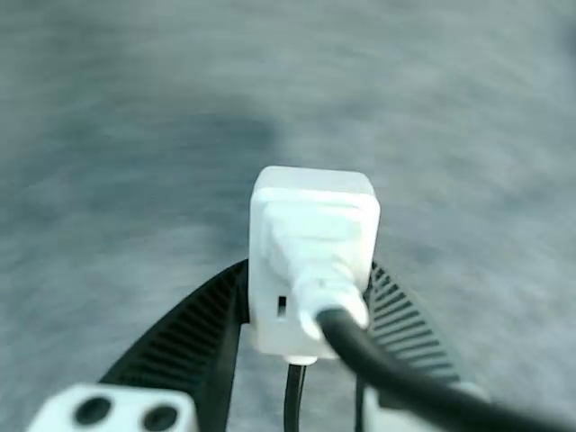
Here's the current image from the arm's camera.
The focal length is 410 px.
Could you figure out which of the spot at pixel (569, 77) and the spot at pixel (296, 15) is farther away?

spot at pixel (296, 15)

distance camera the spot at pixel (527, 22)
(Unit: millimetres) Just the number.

135

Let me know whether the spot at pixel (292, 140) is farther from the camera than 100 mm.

yes

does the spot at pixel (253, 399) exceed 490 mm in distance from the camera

no

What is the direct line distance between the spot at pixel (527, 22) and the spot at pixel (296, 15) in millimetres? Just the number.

82

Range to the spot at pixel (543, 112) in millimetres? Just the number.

141

